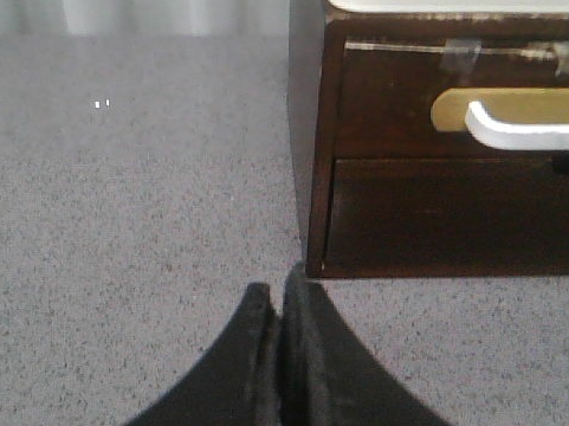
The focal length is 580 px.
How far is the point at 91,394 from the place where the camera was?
0.37 m

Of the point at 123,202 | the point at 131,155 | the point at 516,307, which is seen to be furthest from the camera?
the point at 131,155

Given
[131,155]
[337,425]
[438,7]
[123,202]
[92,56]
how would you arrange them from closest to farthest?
[337,425]
[438,7]
[123,202]
[131,155]
[92,56]

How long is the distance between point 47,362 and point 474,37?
12.91 inches

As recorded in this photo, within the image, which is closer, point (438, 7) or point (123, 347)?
point (438, 7)

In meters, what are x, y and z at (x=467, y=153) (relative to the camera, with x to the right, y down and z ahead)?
(0.115, -0.037, 0.362)

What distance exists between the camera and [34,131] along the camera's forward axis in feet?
1.90

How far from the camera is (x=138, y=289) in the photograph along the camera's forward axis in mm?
431

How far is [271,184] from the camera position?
52.7 cm

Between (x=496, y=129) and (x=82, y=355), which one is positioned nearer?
(x=496, y=129)

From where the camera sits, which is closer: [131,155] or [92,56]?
[131,155]

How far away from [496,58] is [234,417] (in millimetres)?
299

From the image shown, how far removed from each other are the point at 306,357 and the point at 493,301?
1.210ft

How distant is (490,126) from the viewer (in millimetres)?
319

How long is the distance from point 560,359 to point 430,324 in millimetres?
86

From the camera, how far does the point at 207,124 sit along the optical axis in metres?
0.60

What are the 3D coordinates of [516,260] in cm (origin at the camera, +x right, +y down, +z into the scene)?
(17.2, 3.5, 43.3)

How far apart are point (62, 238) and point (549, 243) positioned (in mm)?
373

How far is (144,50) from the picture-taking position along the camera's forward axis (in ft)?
2.38

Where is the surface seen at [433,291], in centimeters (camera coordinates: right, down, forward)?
(11.1, 5.8, 43.3)

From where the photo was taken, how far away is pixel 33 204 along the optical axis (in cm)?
49.9

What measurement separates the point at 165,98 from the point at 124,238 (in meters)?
0.22

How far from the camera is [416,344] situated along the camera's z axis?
1.305 ft
